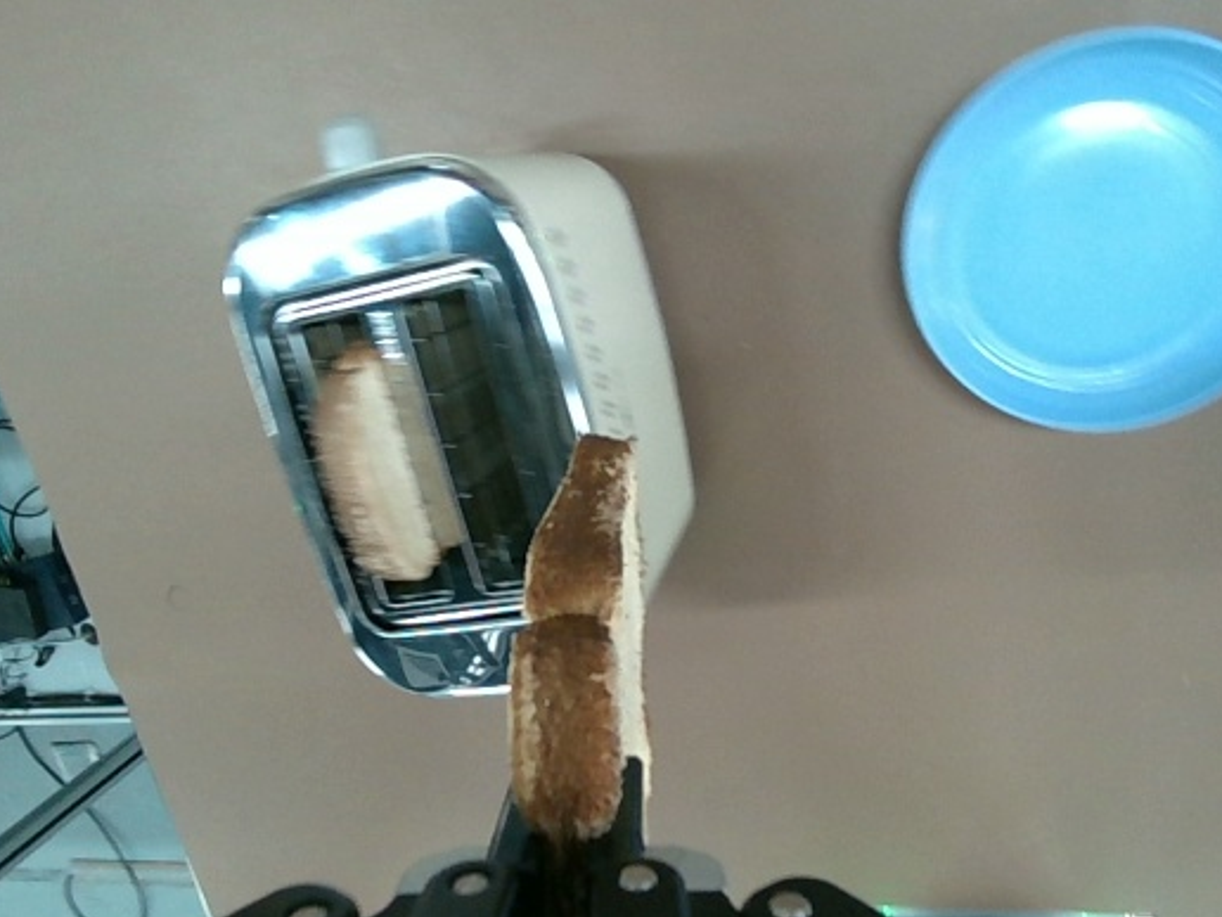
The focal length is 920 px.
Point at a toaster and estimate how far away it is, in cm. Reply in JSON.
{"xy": [496, 276], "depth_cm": 37.5}
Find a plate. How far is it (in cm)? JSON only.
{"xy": [1121, 209], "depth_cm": 46.9}
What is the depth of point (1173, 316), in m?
0.48
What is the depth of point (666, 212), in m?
0.53
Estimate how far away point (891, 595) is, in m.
0.57
